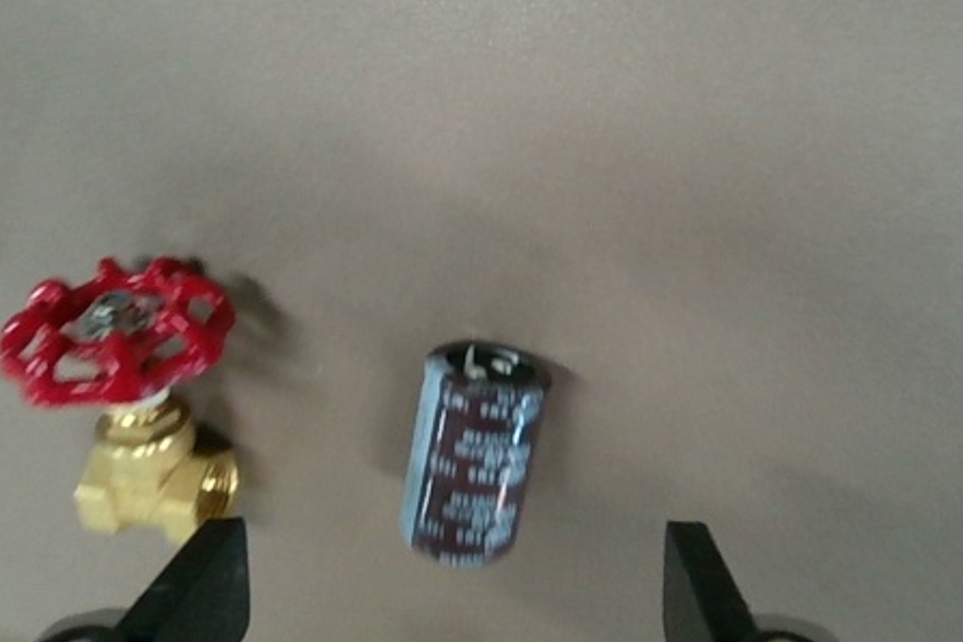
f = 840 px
For the dark cylindrical electrolytic capacitor to have a larger x coordinate than the red valve, which way must the x-axis increase across the image: right or left? Right
Should someone who says the red valve appears right of the gripper in the wrist camera view be corrected? Yes
